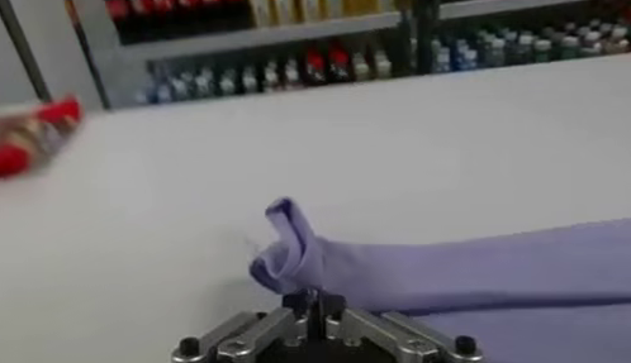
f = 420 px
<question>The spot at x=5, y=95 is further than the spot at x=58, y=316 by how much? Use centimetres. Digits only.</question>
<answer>167</answer>
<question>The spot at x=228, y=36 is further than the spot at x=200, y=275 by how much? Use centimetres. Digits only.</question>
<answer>97</answer>
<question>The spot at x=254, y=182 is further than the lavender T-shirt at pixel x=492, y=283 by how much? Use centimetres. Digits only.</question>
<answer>11</answer>
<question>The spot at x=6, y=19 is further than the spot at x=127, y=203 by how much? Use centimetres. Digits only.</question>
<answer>139</answer>
